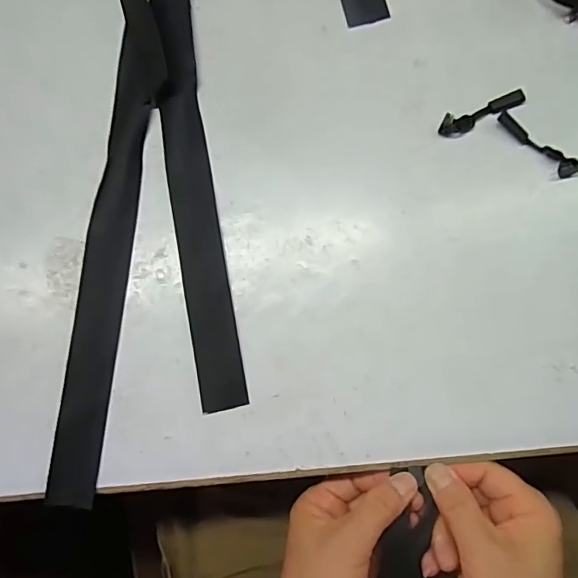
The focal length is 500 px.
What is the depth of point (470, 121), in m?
0.335
